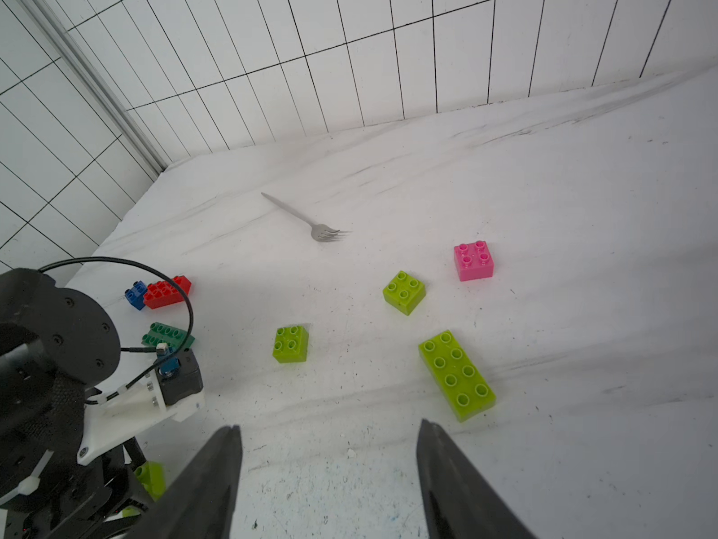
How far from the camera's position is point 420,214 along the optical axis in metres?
0.414

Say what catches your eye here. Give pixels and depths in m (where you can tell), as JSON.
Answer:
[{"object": "red brick", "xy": [164, 293]}, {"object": "blue brick", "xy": [135, 295], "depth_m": 0.428}, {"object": "dark green brick", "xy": [166, 335], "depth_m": 0.365}, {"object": "fork", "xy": [303, 218], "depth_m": 0.466}, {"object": "pink brick", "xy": [474, 261], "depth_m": 0.326}, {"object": "long lime brick", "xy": [458, 376], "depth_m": 0.263}]

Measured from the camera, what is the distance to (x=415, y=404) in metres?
0.275

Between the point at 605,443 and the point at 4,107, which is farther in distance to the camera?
the point at 4,107

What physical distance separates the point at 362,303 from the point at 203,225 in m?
0.361

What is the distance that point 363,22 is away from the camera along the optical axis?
47.0 cm

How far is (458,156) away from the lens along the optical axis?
466mm

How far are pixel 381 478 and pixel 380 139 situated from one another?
0.484 meters

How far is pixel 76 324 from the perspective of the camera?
165mm

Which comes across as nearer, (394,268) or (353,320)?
(353,320)

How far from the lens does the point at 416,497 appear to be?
0.769ft

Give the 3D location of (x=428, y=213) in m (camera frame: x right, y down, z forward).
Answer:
(0.090, -0.070, 0.412)

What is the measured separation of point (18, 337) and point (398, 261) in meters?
0.329

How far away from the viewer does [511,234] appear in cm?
35.9

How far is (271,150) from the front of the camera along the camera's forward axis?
0.641m

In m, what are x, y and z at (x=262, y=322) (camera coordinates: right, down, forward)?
(-0.122, 0.062, 0.367)

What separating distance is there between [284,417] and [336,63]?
0.520 metres
